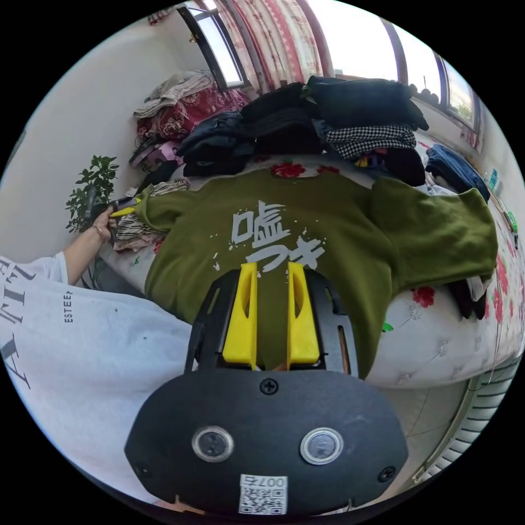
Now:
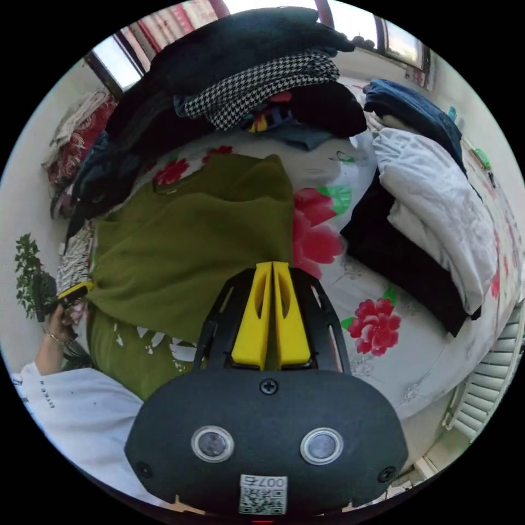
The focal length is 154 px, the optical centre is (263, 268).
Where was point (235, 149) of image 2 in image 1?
[342, 172]
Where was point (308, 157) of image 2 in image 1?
hidden
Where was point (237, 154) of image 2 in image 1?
[344, 176]
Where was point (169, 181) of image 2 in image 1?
[288, 175]
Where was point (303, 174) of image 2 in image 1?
hidden
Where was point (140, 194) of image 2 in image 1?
[258, 174]
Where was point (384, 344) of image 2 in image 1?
[427, 302]
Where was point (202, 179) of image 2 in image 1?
[321, 182]
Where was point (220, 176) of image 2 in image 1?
[336, 186]
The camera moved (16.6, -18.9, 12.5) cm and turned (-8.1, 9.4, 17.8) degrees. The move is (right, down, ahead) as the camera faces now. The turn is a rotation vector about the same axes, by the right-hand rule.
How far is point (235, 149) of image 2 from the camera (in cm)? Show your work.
Same point in image 1: (342, 172)
Lens distortion: too large to triangulate
Depth ≈ 34.4 cm
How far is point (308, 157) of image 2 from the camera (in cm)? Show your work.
Same point in image 1: hidden, so can't triangulate
Depth ≈ 28.8 cm
